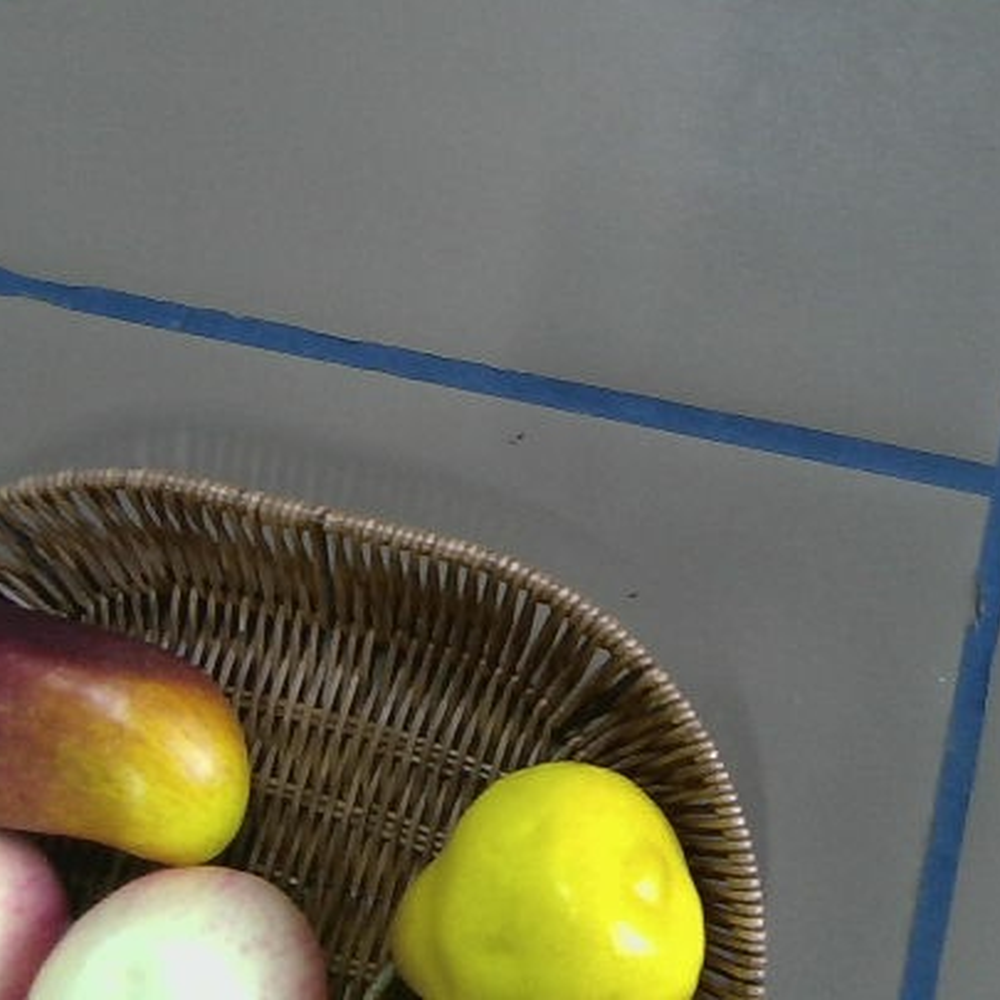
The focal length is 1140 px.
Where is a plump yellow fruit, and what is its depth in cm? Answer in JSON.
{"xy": [561, 895], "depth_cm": 28.7}
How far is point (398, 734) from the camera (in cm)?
36.4
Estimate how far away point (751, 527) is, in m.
0.371
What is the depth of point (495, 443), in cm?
38.4
